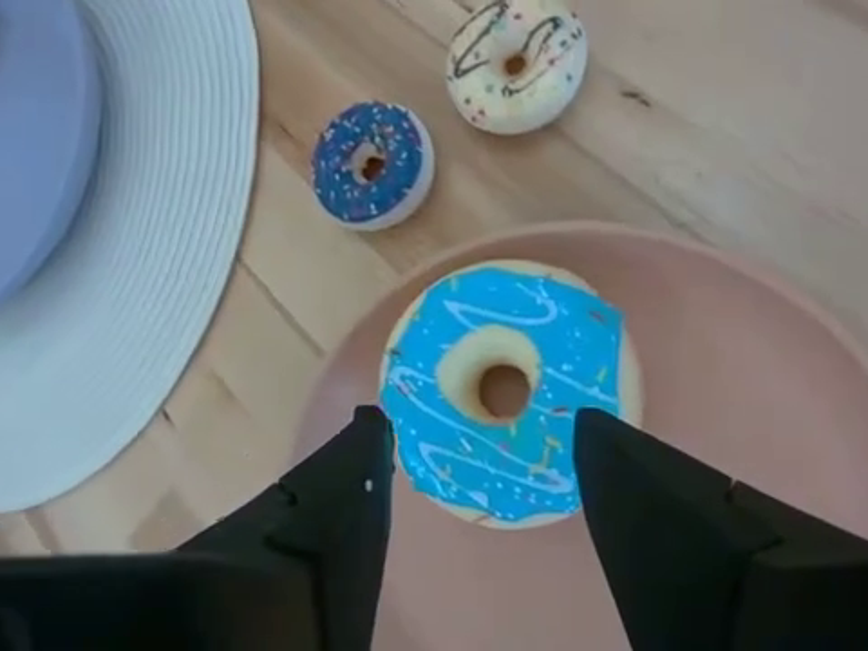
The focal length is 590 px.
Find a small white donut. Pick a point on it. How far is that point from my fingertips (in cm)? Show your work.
Where the fingertips would meet: pixel (486, 429), depth ≈ 10.9 cm
Small white donut: pixel (518, 60), depth ≈ 19.8 cm
Forward = object depth - fingertip depth = 19.8 - 10.9 = 8.9 cm
Right of the fingertips ≈ 1.9 cm
Down from the fingertips ≈ -10.9 cm
Total distance = sqrt(forward^2 + right^2 + down^2) = sqrt(8.9^2 + 1.9^2 + (-10.9)^2) = 14.2 cm
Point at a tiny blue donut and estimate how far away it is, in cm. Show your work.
Location: (373, 161)
Edge pixels: (372, 102), (372, 228)
Span in pixels = 228 - 102 = 126 px
Actual span ≈ 4.7 cm
Distance = focal length * actual span / span in pixels = 590 * 4.7 / 126 = 22.0 cm
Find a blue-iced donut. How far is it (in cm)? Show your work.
Location: (512, 315)
Edge pixels: (432, 498), (580, 281)
Span in pixels = sqrt((580 - 432)^2 + (498 - 281)^2) = 263 px
Actual span ≈ 7.7 cm
Distance = focal length * actual span / span in pixels = 590 * 7.7 / 263 = 17.3 cm
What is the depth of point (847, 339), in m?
0.152
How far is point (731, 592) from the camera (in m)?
0.061
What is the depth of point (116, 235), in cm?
27.8
